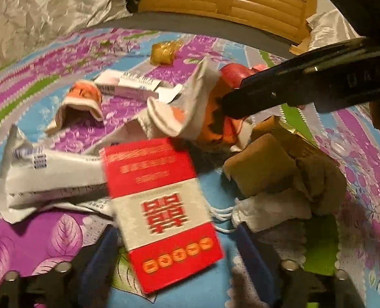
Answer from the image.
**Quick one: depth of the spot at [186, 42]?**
22.6 in

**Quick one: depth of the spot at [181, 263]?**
3.8 in

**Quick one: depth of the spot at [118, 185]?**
4.0 in

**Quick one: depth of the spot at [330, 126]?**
12.2 in

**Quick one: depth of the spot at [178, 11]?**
53.7 in

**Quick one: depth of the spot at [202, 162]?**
7.0 in

